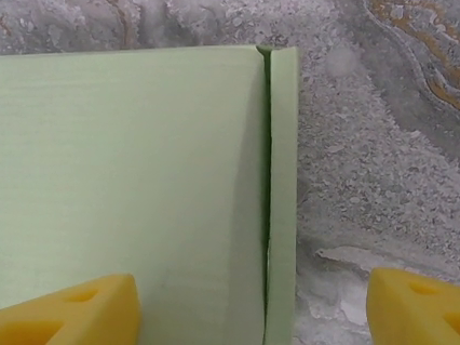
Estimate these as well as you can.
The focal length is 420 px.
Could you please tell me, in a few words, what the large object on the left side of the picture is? A pale green cardboard box
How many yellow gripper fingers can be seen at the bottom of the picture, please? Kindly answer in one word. Two
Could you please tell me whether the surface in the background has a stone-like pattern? Yes, the surface has a stone-like pattern.
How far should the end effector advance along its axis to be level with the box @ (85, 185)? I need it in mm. 35
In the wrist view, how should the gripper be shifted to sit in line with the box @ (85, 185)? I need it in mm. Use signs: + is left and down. [48, -6]
